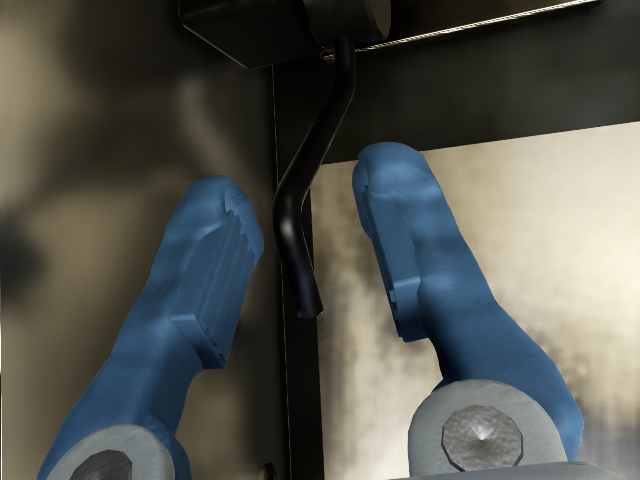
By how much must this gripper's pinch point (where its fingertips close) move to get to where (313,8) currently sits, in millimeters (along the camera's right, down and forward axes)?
(1, -63, 40)

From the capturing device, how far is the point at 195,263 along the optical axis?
10.2 cm

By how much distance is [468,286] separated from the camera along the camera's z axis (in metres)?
0.08

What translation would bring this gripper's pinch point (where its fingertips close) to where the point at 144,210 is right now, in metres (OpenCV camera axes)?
(-0.047, 0.000, 0.028)

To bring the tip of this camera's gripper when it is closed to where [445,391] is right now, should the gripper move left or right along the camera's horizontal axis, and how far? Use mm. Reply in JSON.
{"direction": "right", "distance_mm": 20}

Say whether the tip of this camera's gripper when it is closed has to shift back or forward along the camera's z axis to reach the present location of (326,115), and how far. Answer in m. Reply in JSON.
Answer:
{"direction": "forward", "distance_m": 0.026}

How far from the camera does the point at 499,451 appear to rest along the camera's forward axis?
0.06 metres

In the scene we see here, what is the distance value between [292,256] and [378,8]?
0.311 ft

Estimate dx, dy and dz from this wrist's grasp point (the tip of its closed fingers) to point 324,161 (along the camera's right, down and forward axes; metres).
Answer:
(0.005, -0.023, 0.090)

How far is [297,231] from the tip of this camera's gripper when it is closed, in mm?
8

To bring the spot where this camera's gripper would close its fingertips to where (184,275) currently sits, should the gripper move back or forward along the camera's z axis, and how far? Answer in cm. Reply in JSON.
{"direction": "back", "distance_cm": 2.3}

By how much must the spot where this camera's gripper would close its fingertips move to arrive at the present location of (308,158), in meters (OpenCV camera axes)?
(0.000, -0.011, 0.009)

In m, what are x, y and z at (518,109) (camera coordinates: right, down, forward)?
(0.070, -0.046, 0.185)

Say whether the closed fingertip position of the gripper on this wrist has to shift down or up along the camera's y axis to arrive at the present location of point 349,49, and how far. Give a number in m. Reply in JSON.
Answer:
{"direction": "up", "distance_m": 0.052}

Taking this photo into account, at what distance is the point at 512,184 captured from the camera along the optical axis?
0.603 feet

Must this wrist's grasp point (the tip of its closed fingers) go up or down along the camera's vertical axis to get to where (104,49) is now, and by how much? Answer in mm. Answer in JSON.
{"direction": "up", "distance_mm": 42}

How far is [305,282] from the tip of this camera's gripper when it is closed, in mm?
19

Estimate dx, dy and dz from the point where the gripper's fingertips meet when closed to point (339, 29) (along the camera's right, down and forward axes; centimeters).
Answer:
(0.9, -5.8, 4.4)
